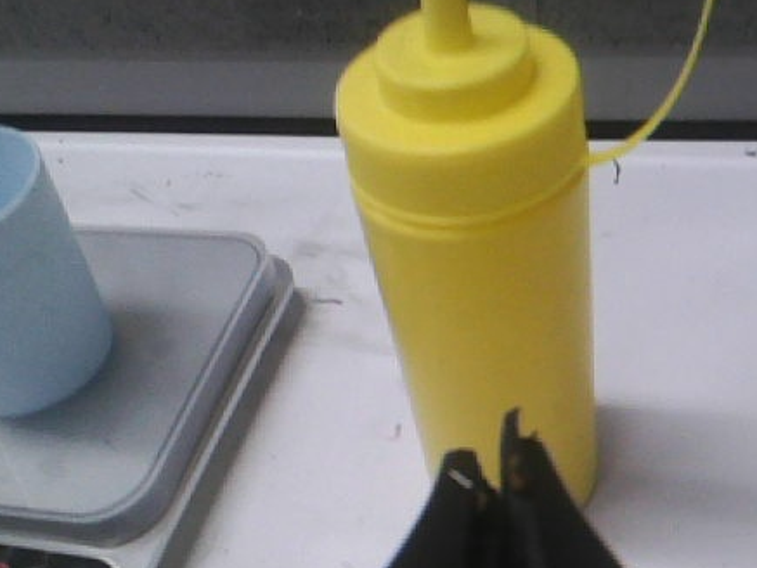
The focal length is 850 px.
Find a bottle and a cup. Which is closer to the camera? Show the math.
Bottle: pixel (461, 127), depth ≈ 19.6 cm
Cup: pixel (23, 333), depth ≈ 29.0 cm
Compare the depths: 19.6 < 29.0
Answer: bottle
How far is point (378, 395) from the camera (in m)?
0.355
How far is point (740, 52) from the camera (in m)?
0.421
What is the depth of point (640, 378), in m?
0.346
